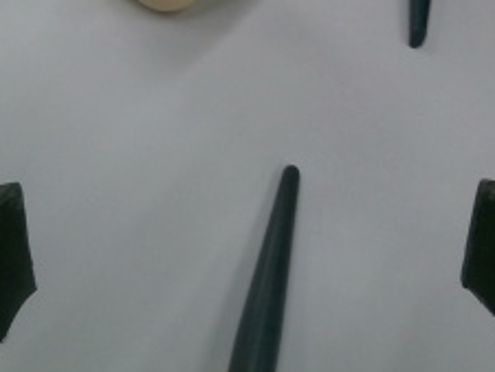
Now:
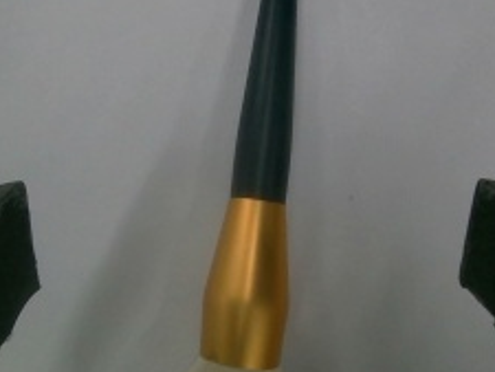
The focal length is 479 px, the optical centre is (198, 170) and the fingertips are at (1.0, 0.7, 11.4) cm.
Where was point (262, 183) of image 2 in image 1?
[254, 370]
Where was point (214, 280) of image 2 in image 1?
out of view
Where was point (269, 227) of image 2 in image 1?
out of view
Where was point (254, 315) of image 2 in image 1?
out of view
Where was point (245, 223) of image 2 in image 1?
out of view
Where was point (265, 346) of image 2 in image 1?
out of view
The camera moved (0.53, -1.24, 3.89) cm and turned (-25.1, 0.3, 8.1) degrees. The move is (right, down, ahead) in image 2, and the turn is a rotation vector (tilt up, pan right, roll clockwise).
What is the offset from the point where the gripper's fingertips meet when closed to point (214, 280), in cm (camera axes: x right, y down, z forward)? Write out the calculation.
Match in image 1: out of view, so can't triangulate
Depth ≈ 13.3 cm
Right of the camera = (x - centre x) × depth / focal length = (214 - 198) × 13.3 / 479 = 0.4 cm
Down from the camera = (y - centre y) × depth / focal length = (280 - 170) × 13.3 / 479 = 3.1 cm
From the fingertips = (right, down, depth) - fingertips = (0.4, 3.1, 13.3) - (1.0, 0.7, 11.4) = (-0.6, 2.4, 1.9) cm
Between the fingers? no
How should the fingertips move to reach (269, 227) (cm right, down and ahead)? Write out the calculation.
Match in image 1: out of view, so can't triangulate
Depth ≈ 13.6 cm
Right of the camera = (x - centre x) × depth / focal length = (269 - 198) × 13.6 / 479 = 2.0 cm
Down from the camera = (y - centre y) × depth / focal length = (227 - 170) × 13.6 / 479 = 1.6 cm
From the fingertips = (right, down, depth) - fingertips = (2.0, 1.6, 13.6) - (1.0, 0.7, 11.4) = (1.0, 0.9, 2.2) cm
Between the fingers? no
